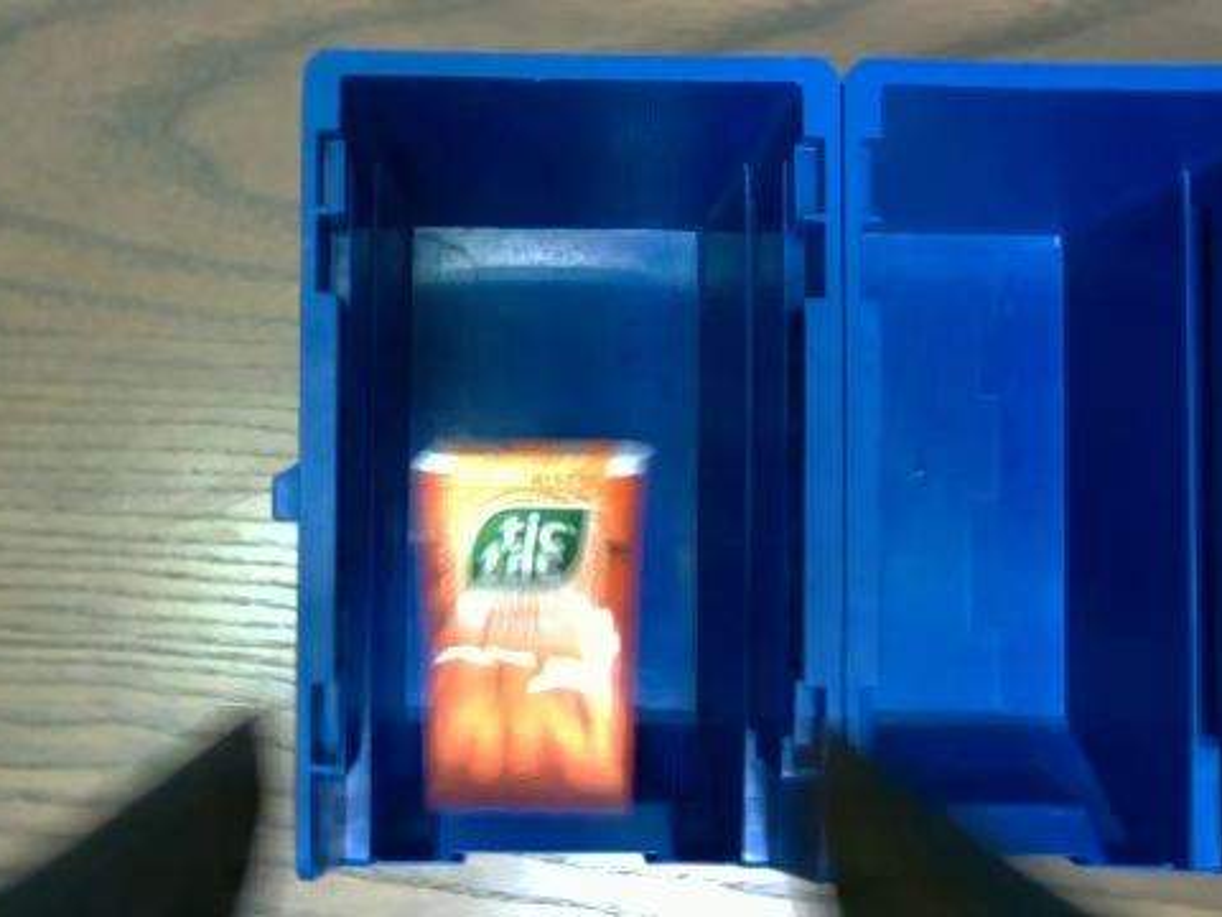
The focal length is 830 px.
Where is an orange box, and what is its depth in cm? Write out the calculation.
Location: (530, 505)
Endpoints: (532, 444), (532, 806)
Size in the image = 806 - 444 = 362 px
Physical size ~ 7.8 cm
Distance = focal length * physical size / size in the image = 830 * 7.8 / 362 = 17.9 cm
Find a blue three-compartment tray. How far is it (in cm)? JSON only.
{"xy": [943, 294], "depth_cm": 22.7}
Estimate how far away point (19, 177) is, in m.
0.232
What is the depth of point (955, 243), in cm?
22.8
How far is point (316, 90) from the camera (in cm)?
13.7
